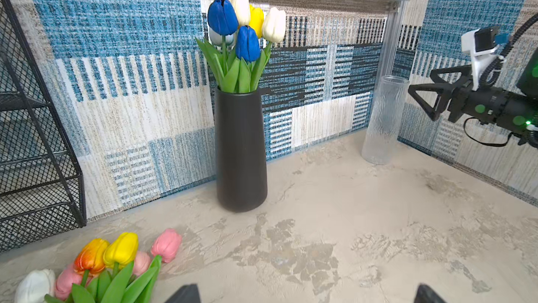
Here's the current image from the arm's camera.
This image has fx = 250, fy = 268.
**Question:** Which side of the yellow tulip seen at 121,252, left or right in the image, would need padding to protect it from a sideways knock against the black vase?
**Answer:** Right.

**Question:** Is there more horizontal room between the pink tulip seen at 166,247 and the right edge of the photo than between it and the left edge?
**Answer:** Yes.

**Question:** Which of the image's two halves, right or left, should you print if you want the yellow tulip seen at 121,252 in the print?
**Answer:** Left.

**Question:** With pixel rows counted downward from the top edge, which has the smaller row number, the black vase or the pink tulip seen at 166,247?
**Answer:** The black vase.

**Question:** If this image were projected onto a see-through screen, is the pink tulip seen at 166,247 on the left or right for viewers on the projector's side?
**Answer:** Left.

**Question:** If you slide a sheet of paper down over the printed photo from its top edge, which of the pink tulip seen at 166,247 or the black vase gets hidden first?
**Answer:** The black vase.

